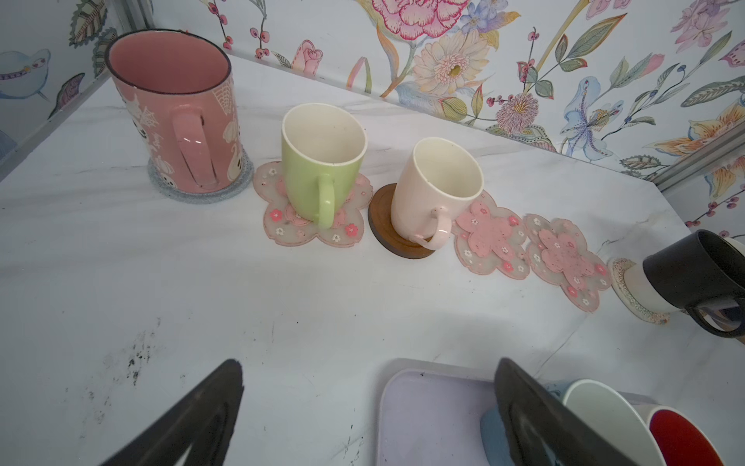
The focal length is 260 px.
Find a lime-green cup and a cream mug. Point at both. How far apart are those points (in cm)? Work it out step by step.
Lime-green cup: pixel (324, 138), depth ≈ 29.2 cm
Cream mug: pixel (438, 169), depth ≈ 30.1 cm
Offset across the image ≈ 13.3 cm
Depth offset = 30.1 − 29.2 = 0.9 cm
Distance = √(offset across the image² + depth offset²) = √(13.3² + 0.9²) = 13.3 cm
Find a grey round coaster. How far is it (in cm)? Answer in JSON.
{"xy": [203, 198], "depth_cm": 29.0}
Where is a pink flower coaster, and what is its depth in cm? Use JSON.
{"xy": [562, 261], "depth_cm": 40.9}
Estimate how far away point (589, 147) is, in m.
0.64
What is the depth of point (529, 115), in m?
0.58
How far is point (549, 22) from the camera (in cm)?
45.0
